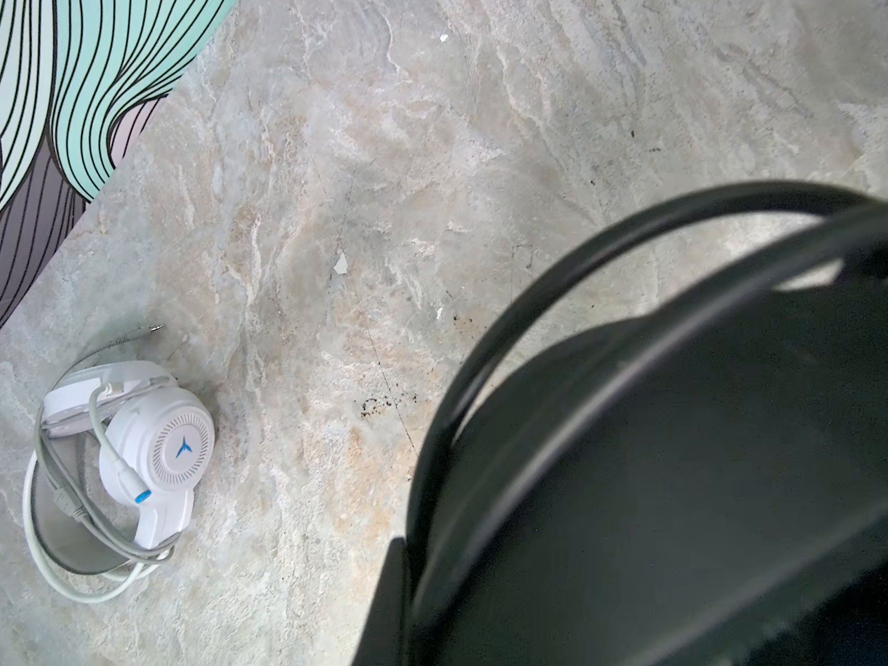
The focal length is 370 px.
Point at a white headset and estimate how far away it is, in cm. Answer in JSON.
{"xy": [156, 440], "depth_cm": 31.3}
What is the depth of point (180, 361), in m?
0.407
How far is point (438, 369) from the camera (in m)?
0.355
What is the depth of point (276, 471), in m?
0.373
